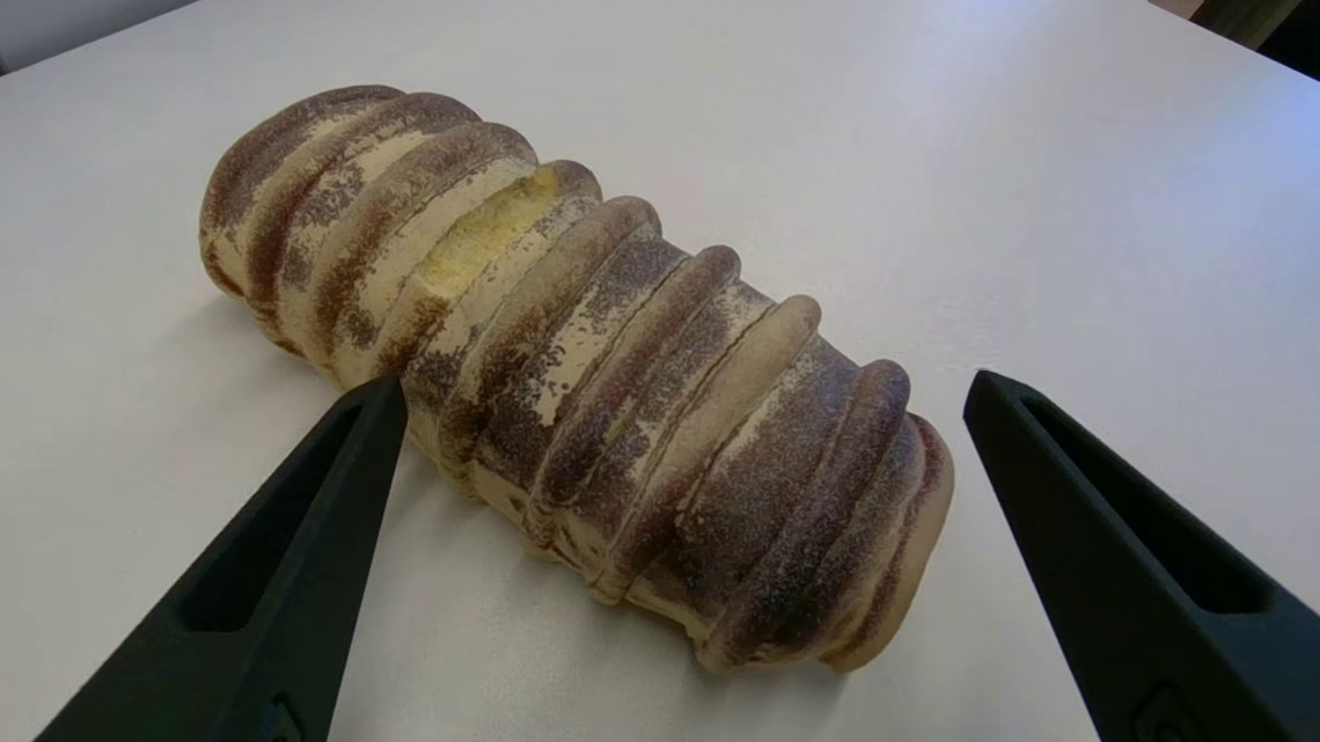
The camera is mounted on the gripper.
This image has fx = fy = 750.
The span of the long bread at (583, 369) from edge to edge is six centimetres.
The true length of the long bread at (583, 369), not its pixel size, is fifteen centimetres.
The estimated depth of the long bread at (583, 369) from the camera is twelve centimetres.
